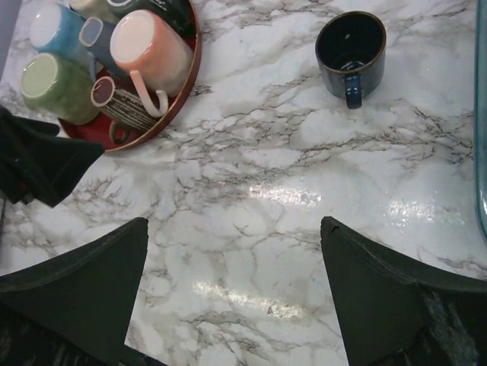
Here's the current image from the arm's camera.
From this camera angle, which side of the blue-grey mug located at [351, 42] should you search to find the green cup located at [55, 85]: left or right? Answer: left
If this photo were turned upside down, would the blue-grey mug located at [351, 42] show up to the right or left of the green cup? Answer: left
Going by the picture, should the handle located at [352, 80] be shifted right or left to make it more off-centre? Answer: right
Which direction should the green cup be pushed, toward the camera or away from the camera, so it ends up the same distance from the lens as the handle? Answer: toward the camera
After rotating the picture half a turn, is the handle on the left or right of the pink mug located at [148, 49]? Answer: left
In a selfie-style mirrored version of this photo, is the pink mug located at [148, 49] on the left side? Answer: no
